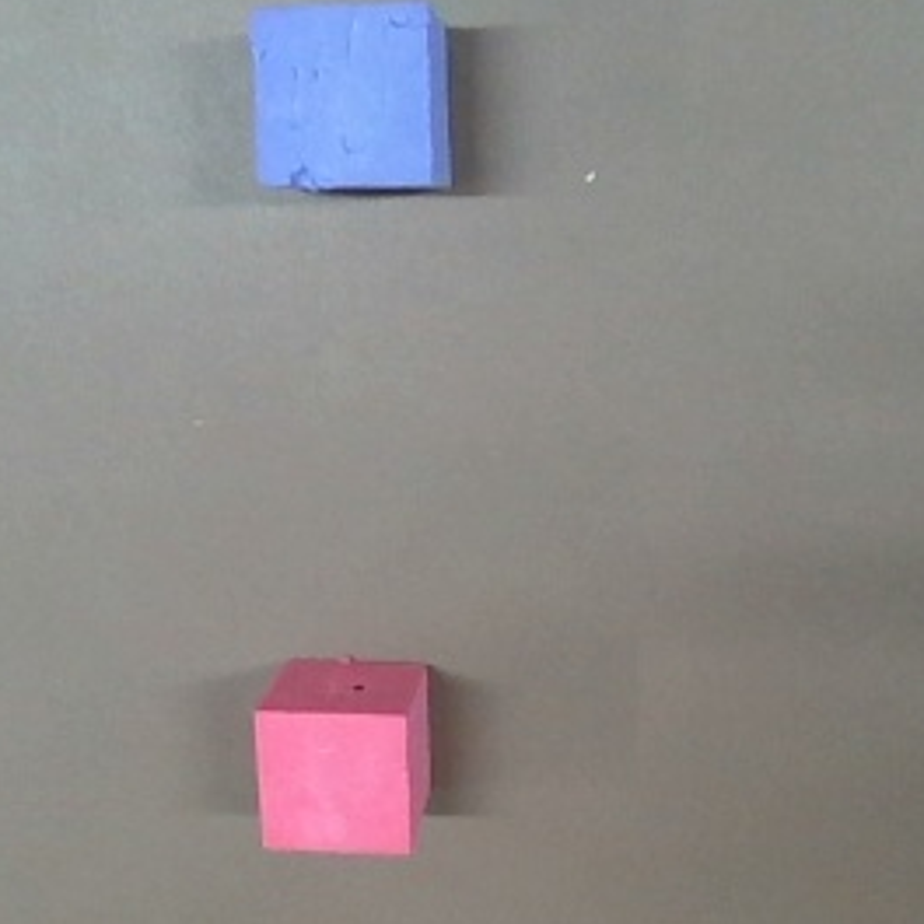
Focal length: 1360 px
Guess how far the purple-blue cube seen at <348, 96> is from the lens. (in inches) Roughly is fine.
18 inches
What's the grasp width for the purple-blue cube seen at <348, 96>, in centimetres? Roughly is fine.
7 centimetres
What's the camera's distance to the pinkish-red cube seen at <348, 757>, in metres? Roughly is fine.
0.52 metres
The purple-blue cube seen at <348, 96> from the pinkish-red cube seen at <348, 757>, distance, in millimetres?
240 millimetres
